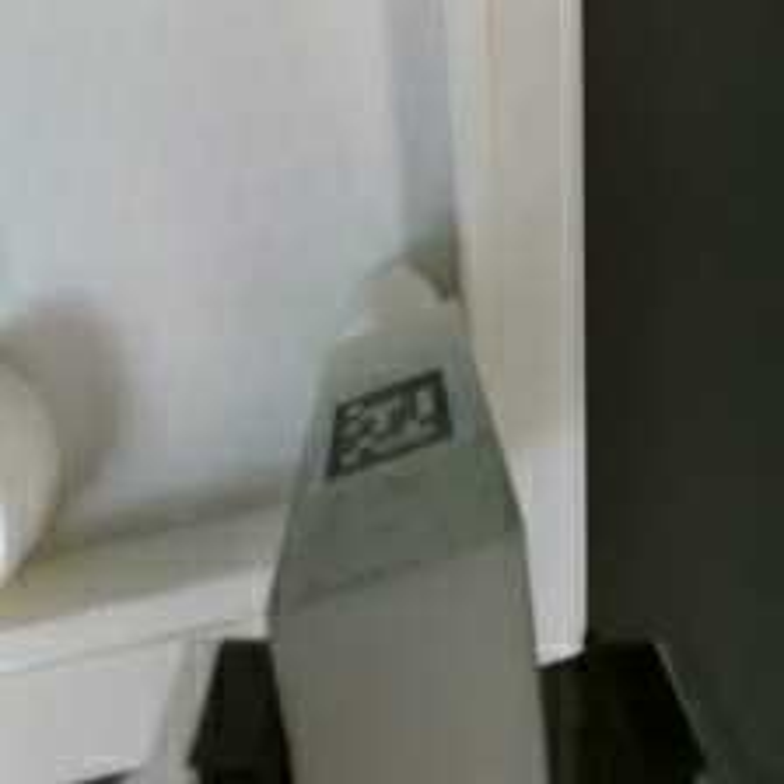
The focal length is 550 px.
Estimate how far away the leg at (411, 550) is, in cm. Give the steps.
True size ≈ 3.2 cm
Edges: (276, 564), (524, 540)
Size in pixels = √((524 − 276)² + (564 − 540)²) = 249 px
Depth = focal length × true size ÷ size in pixels = 550 × 3.2 ÷ 249 = 7.1 cm
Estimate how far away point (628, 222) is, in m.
0.162
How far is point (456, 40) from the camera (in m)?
0.139
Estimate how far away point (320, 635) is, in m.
0.069
